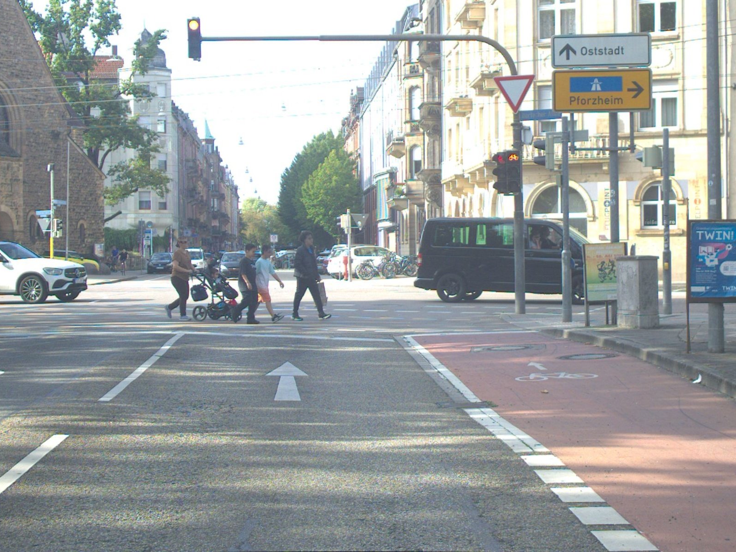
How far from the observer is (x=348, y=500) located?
9.17 meters

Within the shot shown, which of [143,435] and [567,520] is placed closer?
[567,520]

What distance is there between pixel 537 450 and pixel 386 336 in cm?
1320

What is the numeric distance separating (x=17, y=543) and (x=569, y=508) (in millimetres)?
3077

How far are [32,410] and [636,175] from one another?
4868 centimetres

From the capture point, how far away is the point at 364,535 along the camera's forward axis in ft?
26.6

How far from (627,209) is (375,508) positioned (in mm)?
52966

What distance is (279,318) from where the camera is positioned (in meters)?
29.0

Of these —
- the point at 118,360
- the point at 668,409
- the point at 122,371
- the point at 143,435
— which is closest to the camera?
the point at 143,435

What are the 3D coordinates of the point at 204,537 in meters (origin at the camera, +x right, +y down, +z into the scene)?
(-0.84, 1.33, 8.06)

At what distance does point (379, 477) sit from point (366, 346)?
1246 cm

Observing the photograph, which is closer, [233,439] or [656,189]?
[233,439]

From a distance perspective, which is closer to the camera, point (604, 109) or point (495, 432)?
point (495, 432)

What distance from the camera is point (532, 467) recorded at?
1043 centimetres

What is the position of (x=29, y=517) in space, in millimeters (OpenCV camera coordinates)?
(-1839, 1306, 8544)

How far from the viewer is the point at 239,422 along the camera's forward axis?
13.1 meters

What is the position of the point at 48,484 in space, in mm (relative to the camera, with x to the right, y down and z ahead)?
(-1974, 1277, 9722)

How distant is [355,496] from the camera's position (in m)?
9.32

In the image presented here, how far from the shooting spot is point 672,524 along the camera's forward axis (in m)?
8.33

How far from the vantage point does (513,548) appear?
7739 mm

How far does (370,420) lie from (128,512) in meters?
4.81

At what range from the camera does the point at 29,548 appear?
25.5 feet

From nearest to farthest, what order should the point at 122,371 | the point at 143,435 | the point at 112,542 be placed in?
the point at 112,542 → the point at 143,435 → the point at 122,371
